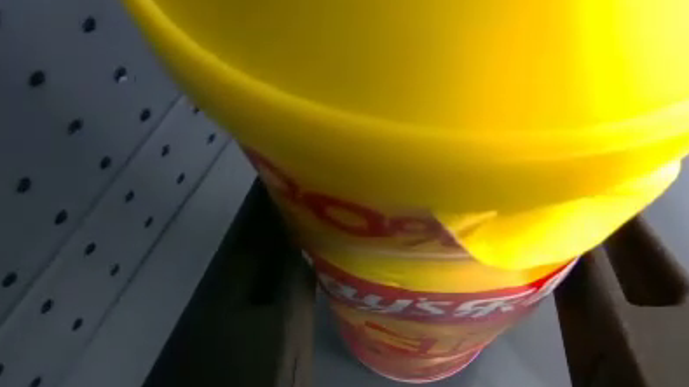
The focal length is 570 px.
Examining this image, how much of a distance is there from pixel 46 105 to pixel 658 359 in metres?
0.197

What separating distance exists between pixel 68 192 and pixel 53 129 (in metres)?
0.028

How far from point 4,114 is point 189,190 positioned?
0.338ft

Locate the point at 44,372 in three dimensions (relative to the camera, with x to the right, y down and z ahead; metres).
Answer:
(-0.120, 0.072, 0.241)

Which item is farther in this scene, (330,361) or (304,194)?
(330,361)

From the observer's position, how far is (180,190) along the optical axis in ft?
0.906

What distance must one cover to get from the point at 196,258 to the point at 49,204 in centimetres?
6.9

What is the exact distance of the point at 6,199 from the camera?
199 millimetres

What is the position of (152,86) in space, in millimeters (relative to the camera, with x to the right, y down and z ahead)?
(-79, -45, 238)

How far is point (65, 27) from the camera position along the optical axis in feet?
0.635

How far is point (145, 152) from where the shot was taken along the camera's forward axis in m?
0.247

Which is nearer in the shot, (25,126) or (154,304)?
(25,126)

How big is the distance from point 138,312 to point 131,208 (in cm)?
4.6

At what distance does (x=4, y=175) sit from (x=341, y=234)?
173mm

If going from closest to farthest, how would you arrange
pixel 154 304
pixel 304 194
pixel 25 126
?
pixel 304 194 → pixel 25 126 → pixel 154 304

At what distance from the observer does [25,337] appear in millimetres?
228

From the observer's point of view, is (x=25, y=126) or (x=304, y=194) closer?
(x=304, y=194)

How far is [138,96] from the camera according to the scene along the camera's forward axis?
23.4 centimetres

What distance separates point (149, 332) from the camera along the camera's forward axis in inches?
9.91

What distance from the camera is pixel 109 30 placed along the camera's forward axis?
0.209 metres

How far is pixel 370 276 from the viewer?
0.236 ft

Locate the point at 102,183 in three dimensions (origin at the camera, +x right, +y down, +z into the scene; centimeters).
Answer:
(-9.6, -0.4, 23.3)

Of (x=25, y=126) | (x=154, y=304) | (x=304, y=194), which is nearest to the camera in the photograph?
(x=304, y=194)
